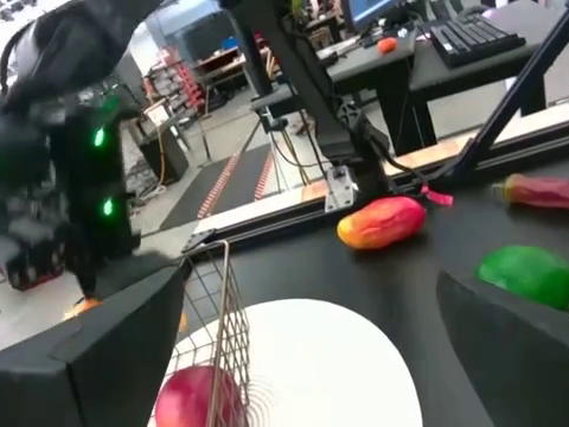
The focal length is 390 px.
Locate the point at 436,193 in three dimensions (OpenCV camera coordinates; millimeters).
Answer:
(230, -29, 584)

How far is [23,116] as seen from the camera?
0.26 meters

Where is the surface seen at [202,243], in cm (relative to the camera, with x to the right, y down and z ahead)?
(-16.1, 5.9, 74.4)

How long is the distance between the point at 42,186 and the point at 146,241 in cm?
306.5

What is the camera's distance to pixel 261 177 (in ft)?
11.09

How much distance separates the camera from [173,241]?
2.95m

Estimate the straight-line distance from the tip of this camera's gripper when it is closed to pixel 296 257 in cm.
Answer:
49.0

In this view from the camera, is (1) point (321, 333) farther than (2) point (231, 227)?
No

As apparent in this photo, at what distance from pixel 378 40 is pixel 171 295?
113.1 cm

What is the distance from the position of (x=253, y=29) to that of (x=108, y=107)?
25.2 cm

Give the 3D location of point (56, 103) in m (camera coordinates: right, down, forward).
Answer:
(-0.168, -0.081, 0.278)

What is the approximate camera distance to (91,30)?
0.901 feet

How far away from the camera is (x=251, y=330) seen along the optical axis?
49.0 cm

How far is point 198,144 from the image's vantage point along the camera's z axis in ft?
16.82

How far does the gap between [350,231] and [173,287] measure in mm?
452

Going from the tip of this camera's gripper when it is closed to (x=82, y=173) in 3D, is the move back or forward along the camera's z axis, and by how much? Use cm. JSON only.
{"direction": "forward", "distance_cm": 18.5}

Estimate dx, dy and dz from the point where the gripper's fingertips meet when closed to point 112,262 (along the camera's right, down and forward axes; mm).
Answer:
(-146, 19, 193)

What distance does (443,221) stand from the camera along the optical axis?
0.53 meters

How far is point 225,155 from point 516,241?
407.7cm

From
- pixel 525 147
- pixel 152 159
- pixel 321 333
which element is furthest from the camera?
pixel 152 159

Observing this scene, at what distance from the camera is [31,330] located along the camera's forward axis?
2597mm

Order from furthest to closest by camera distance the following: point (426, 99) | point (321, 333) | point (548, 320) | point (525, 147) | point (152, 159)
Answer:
1. point (152, 159)
2. point (426, 99)
3. point (525, 147)
4. point (321, 333)
5. point (548, 320)

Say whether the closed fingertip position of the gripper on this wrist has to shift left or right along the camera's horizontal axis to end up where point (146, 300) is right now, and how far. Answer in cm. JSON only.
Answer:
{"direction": "left", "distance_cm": 3.8}

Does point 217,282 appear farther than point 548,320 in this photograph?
Yes

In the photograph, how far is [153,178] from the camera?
4319mm

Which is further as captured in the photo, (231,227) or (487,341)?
(231,227)

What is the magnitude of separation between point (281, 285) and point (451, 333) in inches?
18.11
